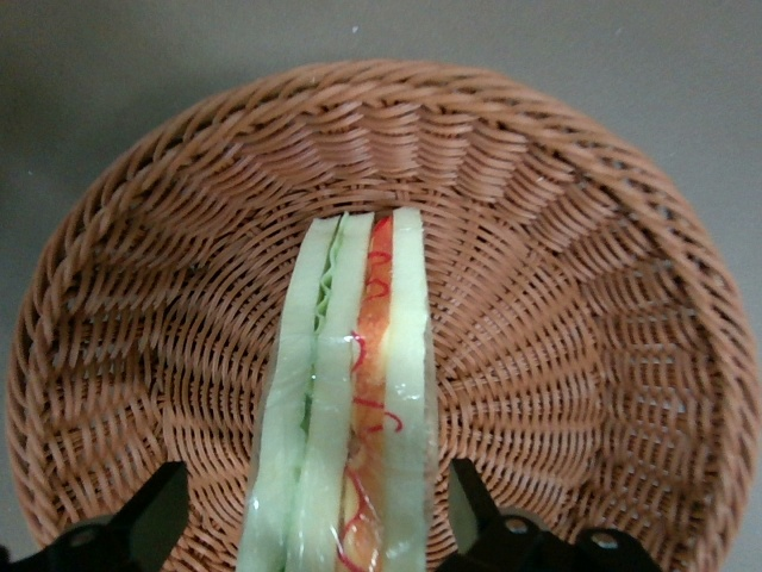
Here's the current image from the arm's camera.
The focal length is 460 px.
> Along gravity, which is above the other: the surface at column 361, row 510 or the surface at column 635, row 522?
The surface at column 361, row 510
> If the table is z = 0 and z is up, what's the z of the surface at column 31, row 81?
0.0 cm
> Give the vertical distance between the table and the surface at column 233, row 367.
1.5 cm
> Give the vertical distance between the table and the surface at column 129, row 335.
2.7 cm
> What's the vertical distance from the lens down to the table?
22.3 cm
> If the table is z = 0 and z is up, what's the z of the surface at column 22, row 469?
5.4 cm
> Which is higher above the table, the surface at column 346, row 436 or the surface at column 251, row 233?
The surface at column 346, row 436
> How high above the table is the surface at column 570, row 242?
2.5 cm
